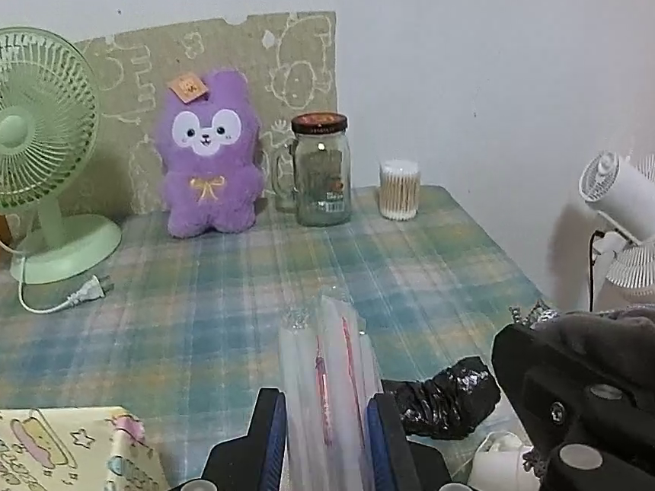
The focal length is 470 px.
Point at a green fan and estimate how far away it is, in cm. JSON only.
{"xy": [11, 132], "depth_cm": 38.8}
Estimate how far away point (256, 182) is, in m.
0.609
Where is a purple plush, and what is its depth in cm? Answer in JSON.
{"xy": [209, 166], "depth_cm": 56.8}
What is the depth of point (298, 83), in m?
0.625
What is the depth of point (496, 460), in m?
0.273
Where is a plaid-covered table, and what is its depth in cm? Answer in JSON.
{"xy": [202, 298], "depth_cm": 48.7}
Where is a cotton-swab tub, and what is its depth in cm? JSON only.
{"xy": [399, 191], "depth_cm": 60.8}
